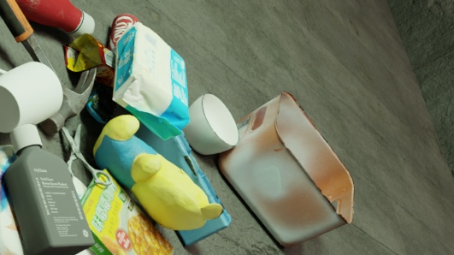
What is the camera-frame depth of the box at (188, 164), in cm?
131.2
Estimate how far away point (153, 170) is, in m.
1.130
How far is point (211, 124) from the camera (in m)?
1.448
